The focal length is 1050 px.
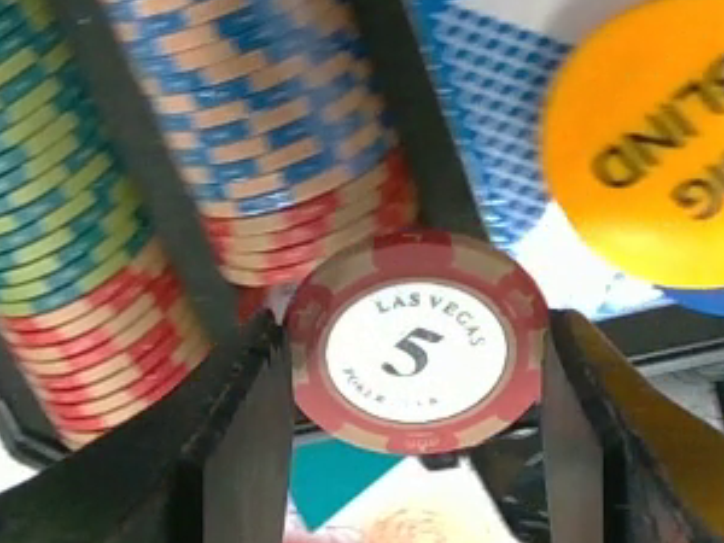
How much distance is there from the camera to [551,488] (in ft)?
0.403

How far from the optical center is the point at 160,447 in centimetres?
9.5

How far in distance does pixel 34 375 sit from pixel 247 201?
0.064 m

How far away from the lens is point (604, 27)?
152 millimetres

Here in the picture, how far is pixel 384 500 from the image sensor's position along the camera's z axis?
0.961 feet

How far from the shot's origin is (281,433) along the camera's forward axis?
126 millimetres

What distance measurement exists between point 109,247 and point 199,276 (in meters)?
0.019

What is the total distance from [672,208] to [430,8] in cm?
4.9

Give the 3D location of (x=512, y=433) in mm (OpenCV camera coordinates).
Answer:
(33, 34, 225)

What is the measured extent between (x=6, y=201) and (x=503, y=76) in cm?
9.0

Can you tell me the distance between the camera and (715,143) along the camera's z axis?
6.12 inches

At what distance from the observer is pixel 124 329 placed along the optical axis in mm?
201

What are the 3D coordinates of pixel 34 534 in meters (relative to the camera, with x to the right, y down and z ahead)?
(-0.022, 0.018, 0.073)

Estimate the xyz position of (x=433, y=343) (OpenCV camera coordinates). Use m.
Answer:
(0.010, 0.010, 0.146)

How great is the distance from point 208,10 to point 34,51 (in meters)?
0.039

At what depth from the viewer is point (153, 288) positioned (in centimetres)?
20.3

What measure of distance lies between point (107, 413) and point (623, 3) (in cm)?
12.3

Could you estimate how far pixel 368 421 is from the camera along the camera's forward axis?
153mm
